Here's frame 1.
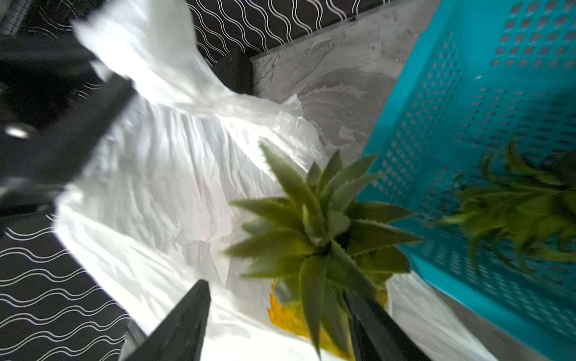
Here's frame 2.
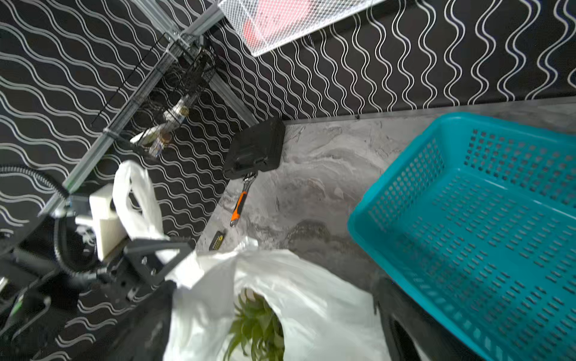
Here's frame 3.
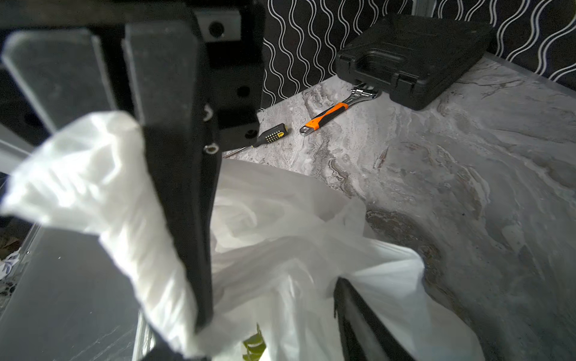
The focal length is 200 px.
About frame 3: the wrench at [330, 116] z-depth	17.9 in
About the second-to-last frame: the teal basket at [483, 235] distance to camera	12.8 in
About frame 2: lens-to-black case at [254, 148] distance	27.8 in
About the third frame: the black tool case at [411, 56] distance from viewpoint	15.5 in
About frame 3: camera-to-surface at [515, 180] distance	11.3 in
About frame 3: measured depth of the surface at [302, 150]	17.4 in
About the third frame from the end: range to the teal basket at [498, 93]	9.4 in
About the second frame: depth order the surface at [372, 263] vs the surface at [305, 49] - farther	The surface at [305, 49]
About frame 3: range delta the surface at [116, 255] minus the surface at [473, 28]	-13.1 in
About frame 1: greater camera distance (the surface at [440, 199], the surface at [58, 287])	The surface at [58, 287]
